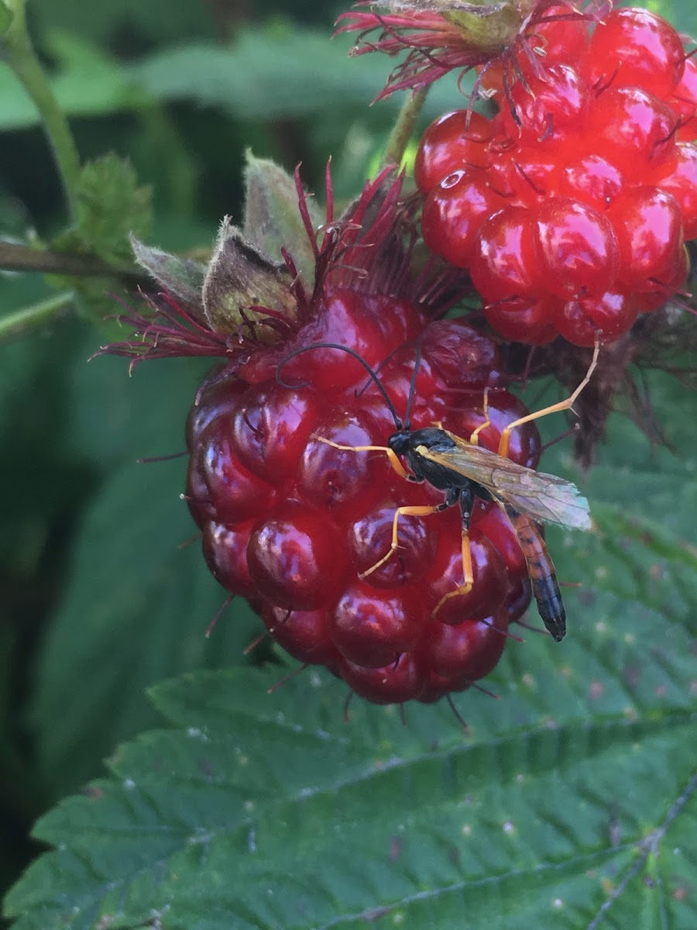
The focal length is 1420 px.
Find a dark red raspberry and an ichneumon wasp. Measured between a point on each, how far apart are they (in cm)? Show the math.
Dark red raspberry: pixel (355, 505), depth ≈ 7.2 cm
Ichneumon wasp: pixel (480, 483), depth ≈ 7.5 cm
Gap across the image ≈ 0.7 cm
Depth gap = 7.5 − 7.2 = 0.3 cm
Distance = √(gap across the image² + depth gap²) = √(0.7² + 0.3²) = 0.8 cm
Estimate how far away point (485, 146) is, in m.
0.075
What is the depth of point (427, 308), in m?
0.078
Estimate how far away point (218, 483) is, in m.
0.072
